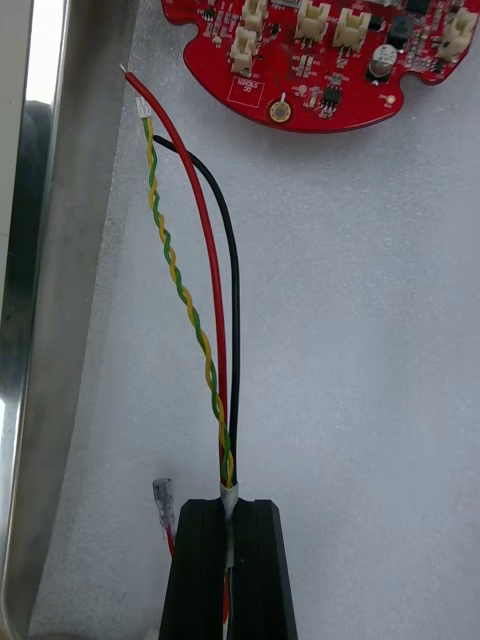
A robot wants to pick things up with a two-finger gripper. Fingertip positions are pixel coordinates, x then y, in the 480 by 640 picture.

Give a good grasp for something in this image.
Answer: [[181, 276], [253, 265]]

